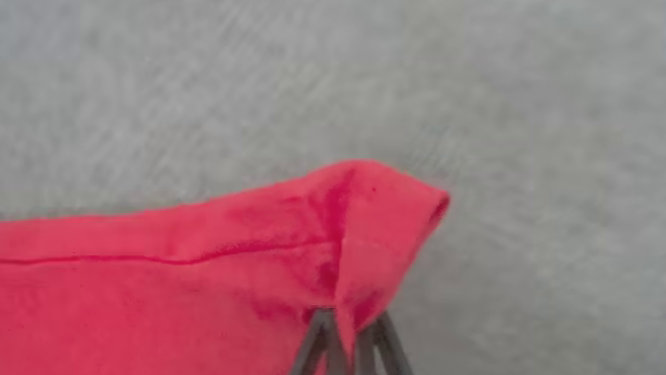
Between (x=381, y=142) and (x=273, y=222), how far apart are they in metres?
0.04

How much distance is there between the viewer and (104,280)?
0.12 metres

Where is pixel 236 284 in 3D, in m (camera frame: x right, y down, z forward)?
(-0.023, 0.023, 0.117)

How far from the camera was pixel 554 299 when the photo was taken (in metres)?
0.12

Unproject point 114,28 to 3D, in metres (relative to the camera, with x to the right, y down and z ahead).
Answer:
(-0.065, -0.047, 0.153)

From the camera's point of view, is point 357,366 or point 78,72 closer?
point 357,366

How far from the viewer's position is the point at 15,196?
0.14 m

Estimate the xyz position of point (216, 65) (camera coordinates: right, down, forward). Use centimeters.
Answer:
(-3.4, -3.5, 14.8)

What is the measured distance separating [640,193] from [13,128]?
17.6 cm

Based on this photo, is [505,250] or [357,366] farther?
[505,250]

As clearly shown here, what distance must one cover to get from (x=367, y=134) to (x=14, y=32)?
0.11 m

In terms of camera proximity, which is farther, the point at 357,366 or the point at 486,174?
the point at 486,174

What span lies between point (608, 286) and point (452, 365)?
0.148 ft

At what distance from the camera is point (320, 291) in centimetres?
11.5

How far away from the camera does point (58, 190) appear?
138mm

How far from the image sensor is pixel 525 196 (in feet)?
0.43

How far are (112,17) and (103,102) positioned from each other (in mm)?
28

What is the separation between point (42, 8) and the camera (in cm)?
15.7

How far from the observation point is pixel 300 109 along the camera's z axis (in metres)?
0.14

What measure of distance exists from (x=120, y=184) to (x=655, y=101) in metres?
0.15

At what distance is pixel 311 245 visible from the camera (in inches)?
4.62
